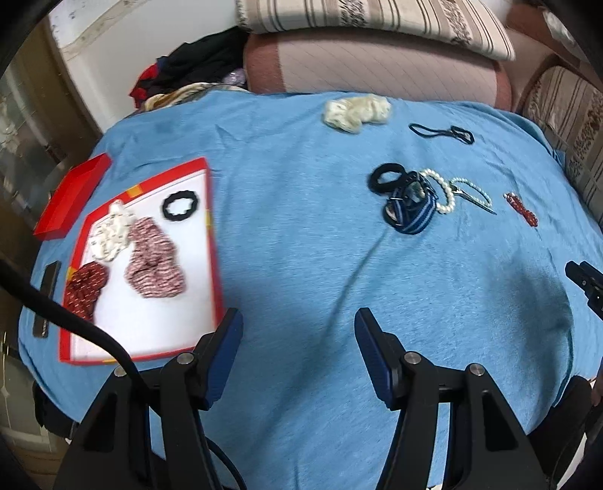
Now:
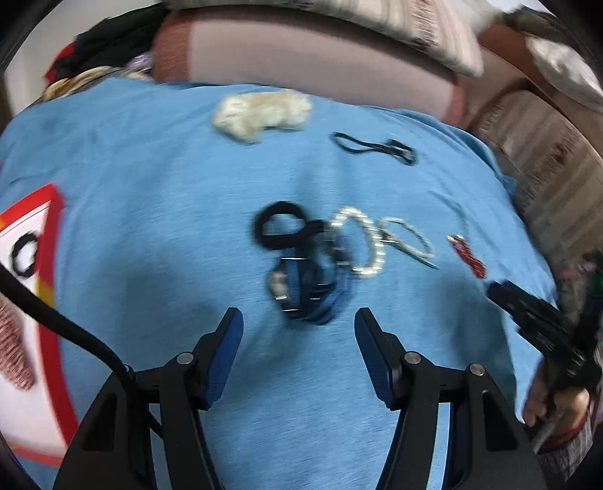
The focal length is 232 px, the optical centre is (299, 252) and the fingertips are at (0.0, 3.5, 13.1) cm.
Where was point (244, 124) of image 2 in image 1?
[347, 120]
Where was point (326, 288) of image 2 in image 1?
[420, 213]
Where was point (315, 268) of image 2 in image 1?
[412, 202]
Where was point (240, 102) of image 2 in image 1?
[340, 105]
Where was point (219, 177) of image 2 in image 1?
[338, 154]
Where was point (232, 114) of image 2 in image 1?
[338, 114]
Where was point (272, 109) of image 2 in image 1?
[364, 108]
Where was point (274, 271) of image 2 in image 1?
[386, 206]
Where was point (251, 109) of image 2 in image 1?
[350, 109]
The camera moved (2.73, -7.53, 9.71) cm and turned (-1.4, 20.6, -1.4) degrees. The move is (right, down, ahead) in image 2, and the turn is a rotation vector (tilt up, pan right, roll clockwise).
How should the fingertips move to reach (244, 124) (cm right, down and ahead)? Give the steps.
Match in image 1: (347, 120)
Lens distortion: too large to triangulate
Estimated depth ≈ 23.4 cm
Right of the camera ≈ -6.5 cm
Down from the camera ≈ -14.9 cm
From the fingertips = (right, down, depth) − fingertips = (-6.5, -14.9, 23.4) − (0.0, 3.5, 13.1) = (-6.5, -18.4, 10.3) cm
Would the fingertips close on that exact spot? no
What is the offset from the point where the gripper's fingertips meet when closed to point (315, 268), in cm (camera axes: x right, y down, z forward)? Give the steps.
Match in image 1: (412, 202)
Lens distortion: too large to triangulate
Estimated depth ≈ 17.6 cm
Right of the camera = (x − centre x) × depth / focal length = (315 − 299) × 17.6 / 232 = 1.2 cm
Down from the camera = (y − centre y) × depth / focal length = (268 − 252) × 17.6 / 232 = 1.2 cm
From the fingertips = (right, down, depth) − fingertips = (1.2, 1.2, 17.6) − (0.0, 3.5, 13.1) = (1.2, -2.3, 4.5) cm
Would the fingertips close on that exact spot? no
